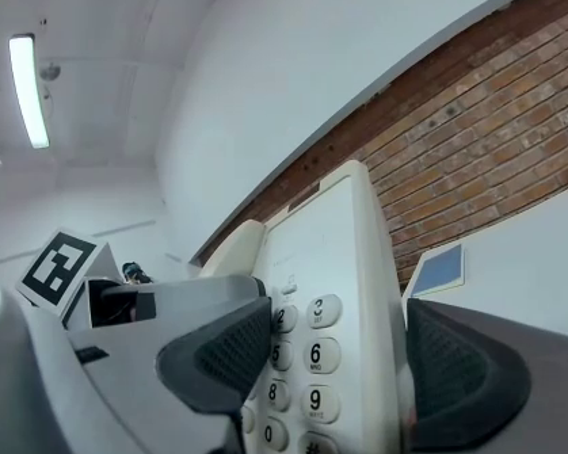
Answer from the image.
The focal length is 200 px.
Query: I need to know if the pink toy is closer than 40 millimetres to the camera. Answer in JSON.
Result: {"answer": null}
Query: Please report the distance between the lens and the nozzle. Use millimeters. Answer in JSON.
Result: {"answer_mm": null}
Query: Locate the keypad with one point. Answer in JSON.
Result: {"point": [305, 378]}
